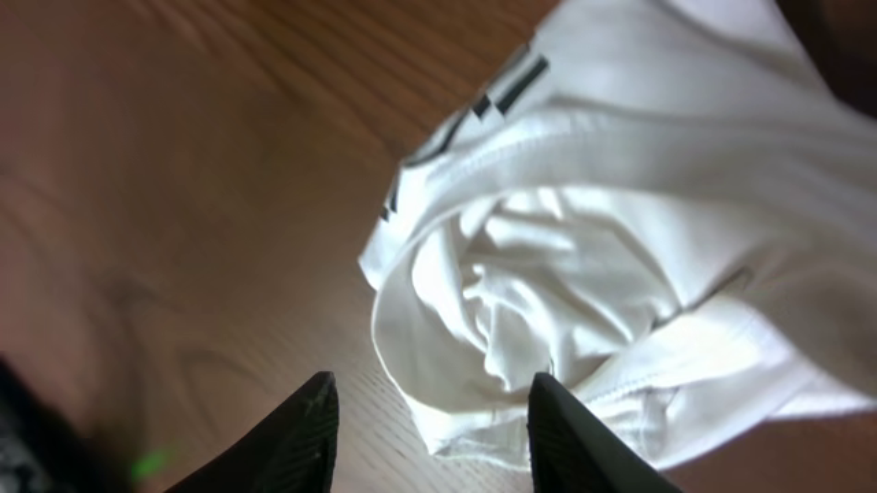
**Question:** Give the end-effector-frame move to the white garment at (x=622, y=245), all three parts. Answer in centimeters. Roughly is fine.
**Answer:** 6 right / 1 up / 7 forward

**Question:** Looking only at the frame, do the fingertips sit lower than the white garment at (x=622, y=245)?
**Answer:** yes

